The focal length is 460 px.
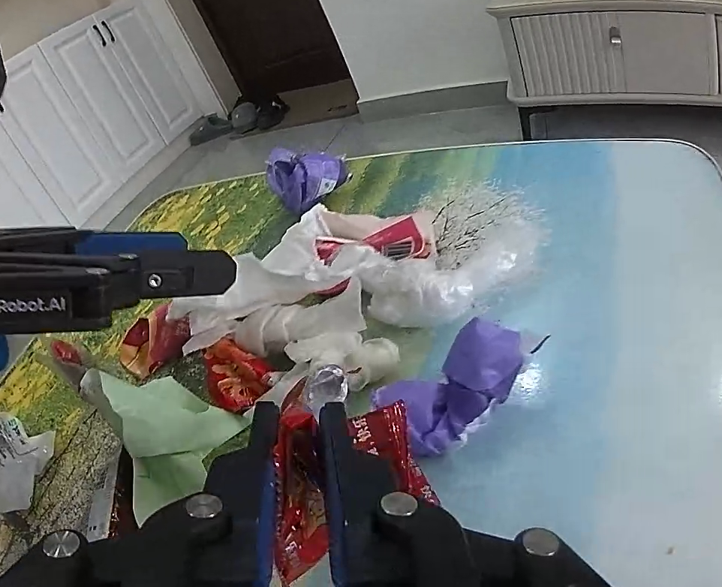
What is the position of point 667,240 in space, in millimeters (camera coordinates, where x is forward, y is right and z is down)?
(222, 178, -30)

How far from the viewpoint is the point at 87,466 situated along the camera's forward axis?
0.237 m

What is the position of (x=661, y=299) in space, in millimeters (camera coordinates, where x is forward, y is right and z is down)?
(198, 154, 3)

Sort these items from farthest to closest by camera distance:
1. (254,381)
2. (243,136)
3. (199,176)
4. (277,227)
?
(243,136)
(199,176)
(277,227)
(254,381)

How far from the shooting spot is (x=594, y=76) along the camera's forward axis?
1.018 m

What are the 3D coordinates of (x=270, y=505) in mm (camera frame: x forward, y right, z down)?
(86, -17, 43)

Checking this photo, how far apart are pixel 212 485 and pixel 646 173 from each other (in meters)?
0.315

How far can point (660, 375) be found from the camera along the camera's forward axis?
0.172 m

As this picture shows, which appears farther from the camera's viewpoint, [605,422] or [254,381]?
[254,381]

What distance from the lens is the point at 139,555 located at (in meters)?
0.063

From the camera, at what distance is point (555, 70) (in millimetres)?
1050

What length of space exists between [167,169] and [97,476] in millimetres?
2259

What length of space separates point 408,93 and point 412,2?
1.163 ft

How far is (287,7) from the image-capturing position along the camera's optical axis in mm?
2000

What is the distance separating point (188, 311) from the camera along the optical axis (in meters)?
0.254

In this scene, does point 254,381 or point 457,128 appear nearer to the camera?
point 254,381

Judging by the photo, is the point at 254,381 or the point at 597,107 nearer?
the point at 254,381

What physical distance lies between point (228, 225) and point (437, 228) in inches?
7.75

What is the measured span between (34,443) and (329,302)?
0.217 m

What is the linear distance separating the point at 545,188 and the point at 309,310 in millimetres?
180

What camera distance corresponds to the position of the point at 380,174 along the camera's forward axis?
1.224ft

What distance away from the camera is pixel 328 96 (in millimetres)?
2105

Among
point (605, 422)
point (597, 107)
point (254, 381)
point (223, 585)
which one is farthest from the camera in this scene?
point (597, 107)
